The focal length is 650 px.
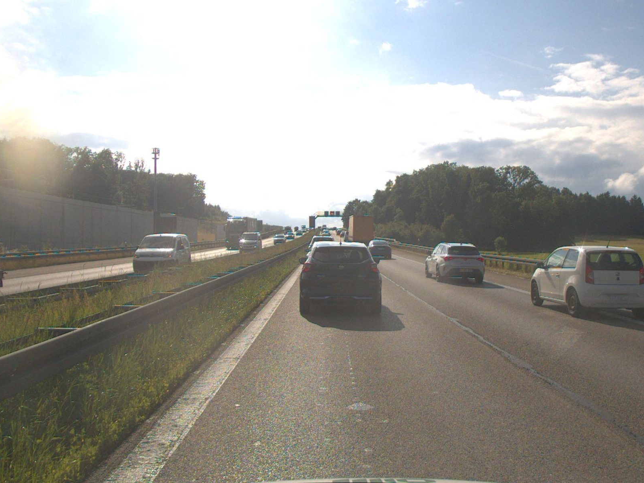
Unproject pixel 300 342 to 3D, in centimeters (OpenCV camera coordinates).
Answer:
(-32, 146, 991)

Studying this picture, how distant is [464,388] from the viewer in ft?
22.3

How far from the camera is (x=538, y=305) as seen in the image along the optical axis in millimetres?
15852

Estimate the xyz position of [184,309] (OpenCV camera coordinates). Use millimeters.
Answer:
(-2058, 971, 9842)

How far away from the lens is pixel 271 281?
20.1 metres

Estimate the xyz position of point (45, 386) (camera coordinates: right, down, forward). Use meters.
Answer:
(-2.19, 1.09, 5.25)

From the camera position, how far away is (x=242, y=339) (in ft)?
32.9

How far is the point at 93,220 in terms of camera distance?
70880 mm

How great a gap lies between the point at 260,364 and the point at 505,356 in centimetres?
328

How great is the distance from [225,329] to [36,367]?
5.47 metres

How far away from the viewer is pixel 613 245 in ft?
45.7

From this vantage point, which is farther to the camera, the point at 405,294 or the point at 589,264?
the point at 405,294

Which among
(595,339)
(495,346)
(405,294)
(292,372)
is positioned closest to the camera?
(292,372)

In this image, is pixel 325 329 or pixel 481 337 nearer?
pixel 481 337

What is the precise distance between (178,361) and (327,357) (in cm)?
200

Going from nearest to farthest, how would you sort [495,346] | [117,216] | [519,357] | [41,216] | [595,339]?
[519,357]
[495,346]
[595,339]
[41,216]
[117,216]

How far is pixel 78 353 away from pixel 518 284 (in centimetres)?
1985

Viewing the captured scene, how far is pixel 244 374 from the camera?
297 inches

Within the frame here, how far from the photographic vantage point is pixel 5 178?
2234cm

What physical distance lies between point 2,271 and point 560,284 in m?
17.8

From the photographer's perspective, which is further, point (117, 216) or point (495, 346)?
point (117, 216)

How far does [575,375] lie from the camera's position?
24.5 feet

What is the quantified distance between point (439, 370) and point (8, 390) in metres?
4.83
